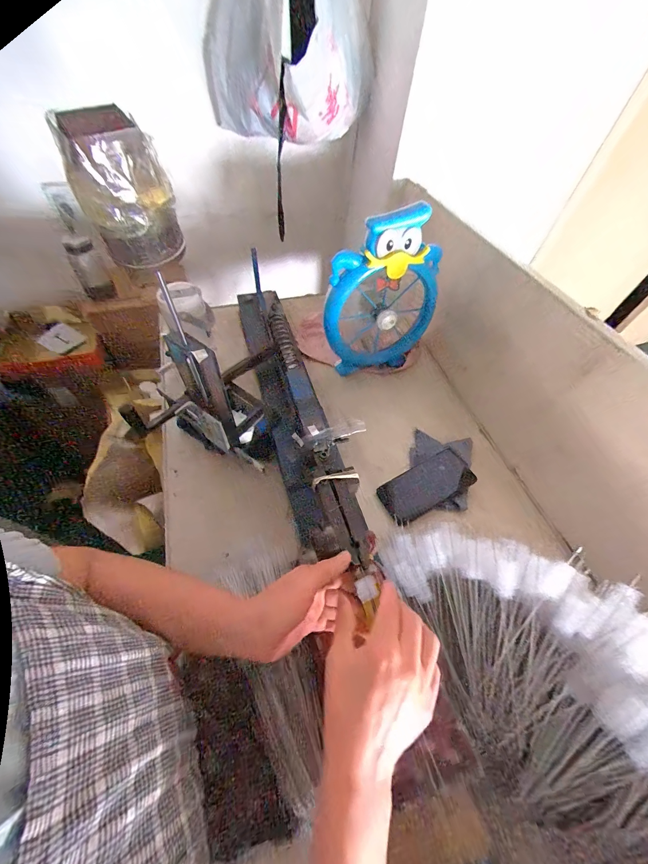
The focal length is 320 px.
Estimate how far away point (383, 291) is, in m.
0.582
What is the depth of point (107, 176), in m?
0.203
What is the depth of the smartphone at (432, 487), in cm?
54.8
